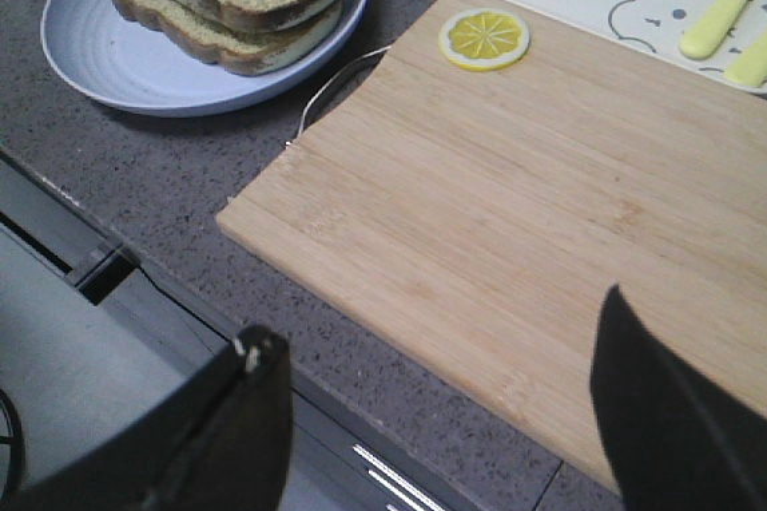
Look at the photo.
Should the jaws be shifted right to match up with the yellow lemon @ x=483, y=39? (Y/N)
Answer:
Y
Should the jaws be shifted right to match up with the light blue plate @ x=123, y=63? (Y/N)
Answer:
N
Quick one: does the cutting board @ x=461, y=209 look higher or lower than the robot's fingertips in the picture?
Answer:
higher
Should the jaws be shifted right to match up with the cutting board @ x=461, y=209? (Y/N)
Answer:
Y
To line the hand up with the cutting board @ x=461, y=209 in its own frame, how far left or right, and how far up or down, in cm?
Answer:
right: 1.6 cm; down: 6.4 cm
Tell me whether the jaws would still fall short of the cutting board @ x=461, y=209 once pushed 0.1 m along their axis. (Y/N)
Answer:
Y
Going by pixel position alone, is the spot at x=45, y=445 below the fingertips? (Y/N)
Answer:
Y
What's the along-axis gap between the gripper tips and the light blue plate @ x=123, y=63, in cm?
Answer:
36.0 cm
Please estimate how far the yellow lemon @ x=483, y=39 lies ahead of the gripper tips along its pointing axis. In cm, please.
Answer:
33.3 cm
